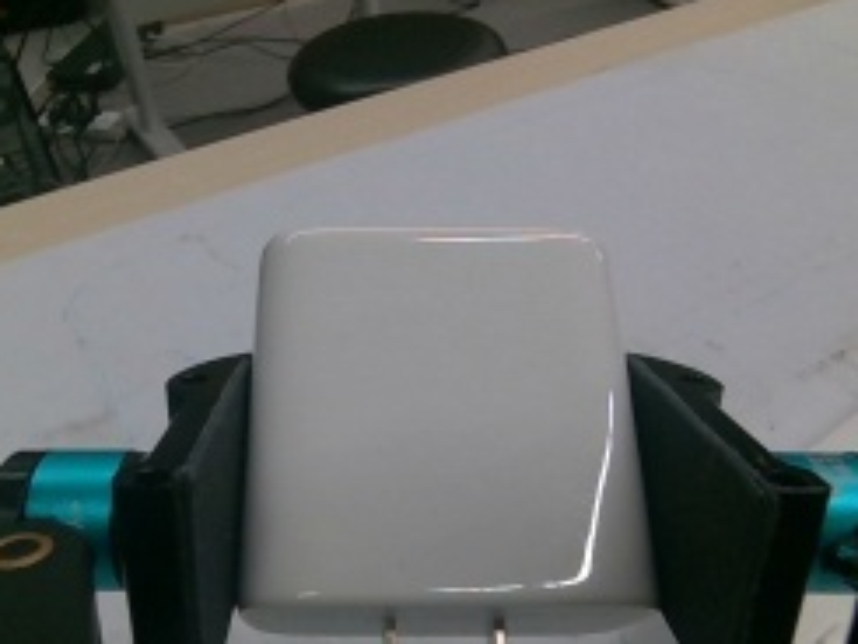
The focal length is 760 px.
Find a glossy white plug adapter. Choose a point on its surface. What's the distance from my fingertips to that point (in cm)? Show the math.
Where the fingertips would meet: pixel (432, 456), depth: about 11.4 cm
Glossy white plug adapter: pixel (446, 512), depth: about 7.7 cm
Forward = object depth - fingertip depth = 7.7 - 11.4 = -3.7 cm
Right of the fingertips: about -0.2 cm
Down from the fingertips: about 0.3 cm
Straight-line distance = sqrt(forward^2 + right^2 + down^2) = sqrt((-3.7)^2 + (-0.2)^2 + 0.3^2) = 3.7 cm
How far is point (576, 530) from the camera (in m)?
0.077
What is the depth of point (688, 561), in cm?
7.3
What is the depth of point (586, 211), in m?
0.366
